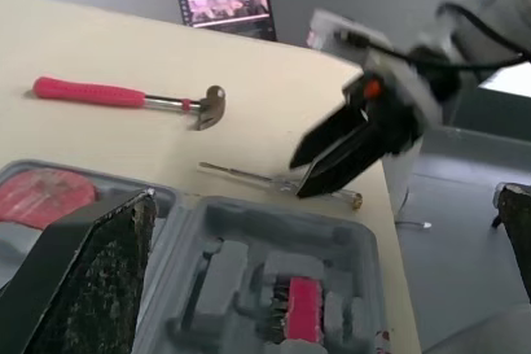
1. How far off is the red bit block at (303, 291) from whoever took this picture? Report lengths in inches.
10.5 in.
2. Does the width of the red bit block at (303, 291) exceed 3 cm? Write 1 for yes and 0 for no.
0
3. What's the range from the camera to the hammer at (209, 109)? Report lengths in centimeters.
47.3 cm.
